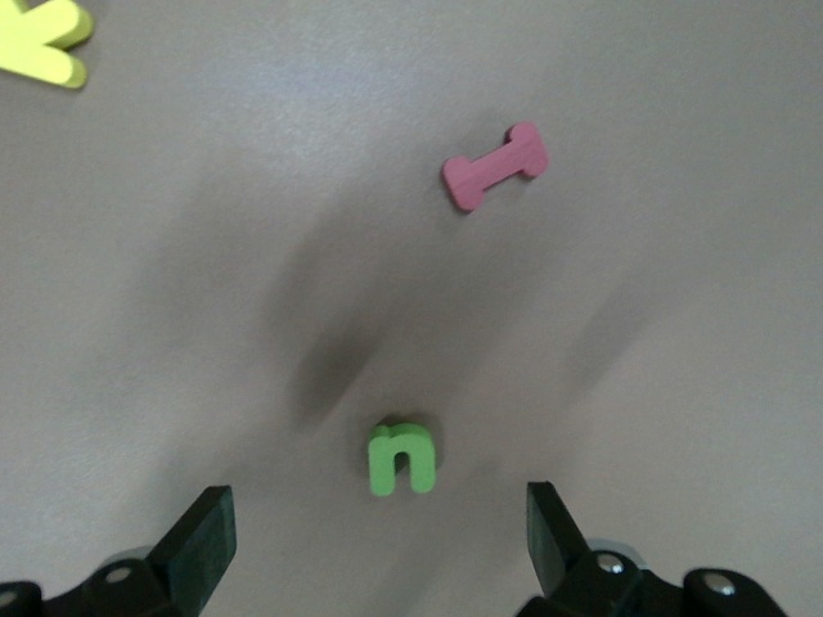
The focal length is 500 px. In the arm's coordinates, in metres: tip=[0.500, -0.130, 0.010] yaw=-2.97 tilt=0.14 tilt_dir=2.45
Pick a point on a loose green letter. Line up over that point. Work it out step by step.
Loose green letter: at (422, 451)
Going straight down, the gripper lands at: (380, 473)
Offset right in the image ≈ 0.016 m
Offset up in the image ≈ 0.007 m
Image right, in the arm's axes = (cos(yaw), sin(yaw)) = (cos(-2.97), sin(-2.97)) = (-0.985, -0.171)
Image up, in the arm's axes = (-sin(yaw), cos(yaw)) = (0.171, -0.985)
Move = offset right × image right + offset up × image up = 0.016 × (-0.985, -0.171) + 0.007 × (0.171, -0.985) = (-0.015, -0.010) m
Goal = tip + move = (0.500, -0.130) + (-0.015, -0.010) = (0.485, -0.140) m
Length of the move = √((-0.015)² + (-0.010)²) = 0.018 m
Lined up before the move (within 0.02 m)? 0.018 < 0.02, so yes
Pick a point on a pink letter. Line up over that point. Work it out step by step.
Pink letter: at (495, 166)
Going straight down, the gripper lands at: (380, 473)
Offset right in the image ≈ 0.038 m
Offset up in the image ≈ 0.104 m
Image right, in the arm's axes = (cos(yaw), sin(yaw)) = (cos(-2.97), sin(-2.97)) = (-0.985, -0.171)
Image up, in the arm's axes = (-sin(yaw), cos(yaw)) = (0.171, -0.985)
Move = offset right × image right + offset up × image up = 0.038 × (-0.985, -0.171) + 0.104 × (0.171, -0.985) = (-0.020, -0.109) m
Goal = tip + move = (0.500, -0.130) + (-0.020, -0.109) = (0.480, -0.239) m
Length of the move = √((-0.020)² + (-0.109)²) = 0.111 m
Lined up before the move (within 0.02 m)? 0.111 ≥ 0.02, so no
